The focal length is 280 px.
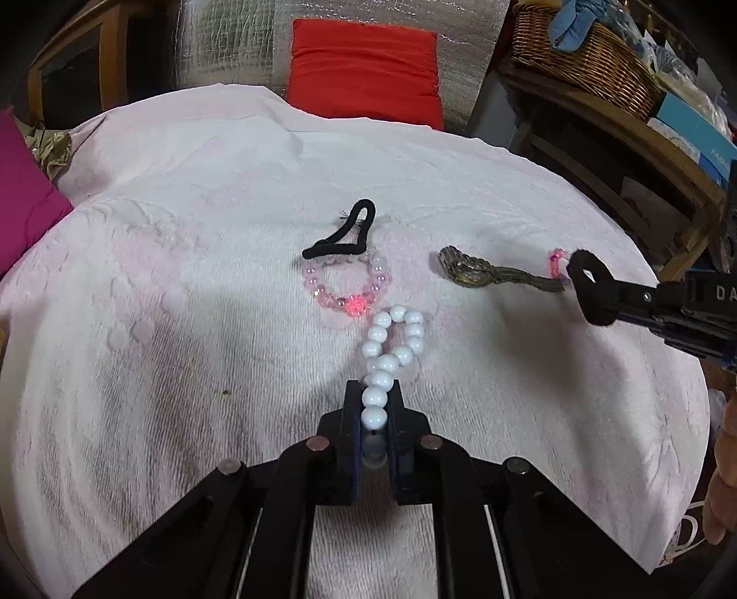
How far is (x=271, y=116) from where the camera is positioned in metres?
0.323

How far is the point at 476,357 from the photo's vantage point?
14.7 cm

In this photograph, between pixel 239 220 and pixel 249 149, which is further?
pixel 249 149

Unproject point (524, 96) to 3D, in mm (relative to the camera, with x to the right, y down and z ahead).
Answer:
(574, -806, 680)

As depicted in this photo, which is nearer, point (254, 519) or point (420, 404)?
point (254, 519)

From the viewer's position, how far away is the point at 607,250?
289 mm

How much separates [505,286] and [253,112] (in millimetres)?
407

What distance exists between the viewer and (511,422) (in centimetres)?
12.5

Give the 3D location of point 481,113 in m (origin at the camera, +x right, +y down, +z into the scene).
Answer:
(0.420, -0.750, 0.784)

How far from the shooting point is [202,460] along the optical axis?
0.316 feet

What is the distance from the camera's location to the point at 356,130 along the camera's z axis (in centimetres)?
37.5

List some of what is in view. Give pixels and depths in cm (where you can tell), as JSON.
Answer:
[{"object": "white round-bead bracelet", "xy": [386, 364]}, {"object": "magenta cushion", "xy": [23, 202]}, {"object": "pink towel", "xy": [184, 322], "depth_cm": 13.6}]

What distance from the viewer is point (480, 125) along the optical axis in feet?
2.716

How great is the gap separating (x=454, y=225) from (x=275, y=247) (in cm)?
14.0

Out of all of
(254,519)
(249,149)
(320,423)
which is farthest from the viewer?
(249,149)

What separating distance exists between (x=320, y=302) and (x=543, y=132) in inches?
44.82

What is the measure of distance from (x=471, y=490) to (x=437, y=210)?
0.221 m

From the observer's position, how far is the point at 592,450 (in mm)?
116
